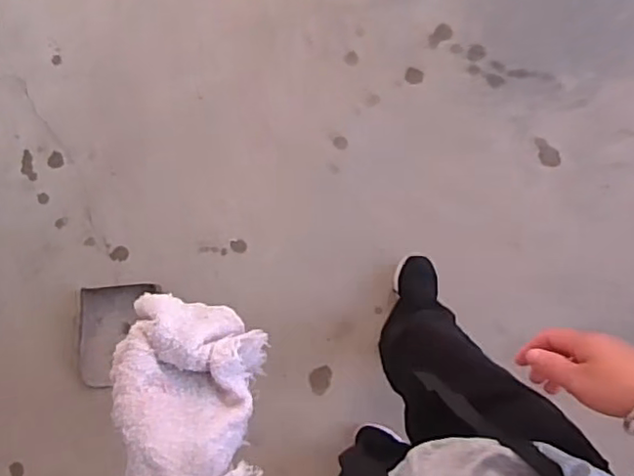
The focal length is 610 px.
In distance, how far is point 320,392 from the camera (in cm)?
142.7

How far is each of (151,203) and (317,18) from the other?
0.610m

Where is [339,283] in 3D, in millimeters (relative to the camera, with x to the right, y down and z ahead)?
(51, 109, 1445)

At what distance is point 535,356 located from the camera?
0.544 metres

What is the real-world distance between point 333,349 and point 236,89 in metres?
0.686

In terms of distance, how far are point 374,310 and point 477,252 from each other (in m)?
0.267

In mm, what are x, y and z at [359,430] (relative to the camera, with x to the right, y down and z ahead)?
(98, 445, 1397)

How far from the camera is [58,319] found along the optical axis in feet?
4.812

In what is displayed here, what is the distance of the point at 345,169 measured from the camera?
58.92 inches

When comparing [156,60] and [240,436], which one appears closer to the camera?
[240,436]

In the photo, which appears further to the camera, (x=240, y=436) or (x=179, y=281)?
(x=179, y=281)

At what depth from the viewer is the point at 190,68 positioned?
5.107 ft

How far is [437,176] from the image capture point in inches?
57.49

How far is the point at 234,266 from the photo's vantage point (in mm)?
1474

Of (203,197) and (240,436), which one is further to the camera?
(203,197)

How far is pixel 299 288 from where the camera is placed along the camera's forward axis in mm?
1460

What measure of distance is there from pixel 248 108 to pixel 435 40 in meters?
0.471

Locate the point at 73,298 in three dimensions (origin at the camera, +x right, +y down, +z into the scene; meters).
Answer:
(-0.611, 0.151, 1.474)

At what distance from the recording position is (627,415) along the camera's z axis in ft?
1.543

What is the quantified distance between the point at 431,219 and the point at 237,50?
0.639m

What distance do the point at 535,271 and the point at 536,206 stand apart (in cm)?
14.8
